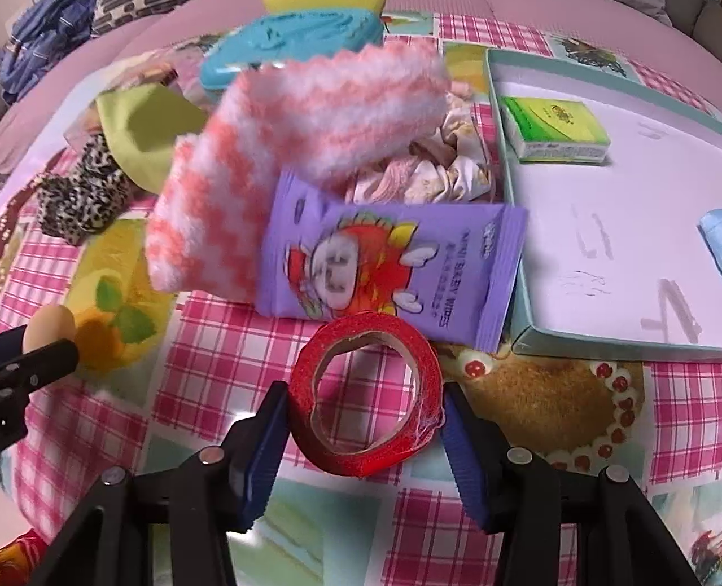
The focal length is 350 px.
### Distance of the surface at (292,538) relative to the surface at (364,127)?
0.163 m

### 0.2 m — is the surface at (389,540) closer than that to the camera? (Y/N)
Y

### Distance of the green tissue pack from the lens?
0.167 m

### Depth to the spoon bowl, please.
no spoon bowl in view

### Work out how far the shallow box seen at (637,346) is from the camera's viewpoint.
0.107 m

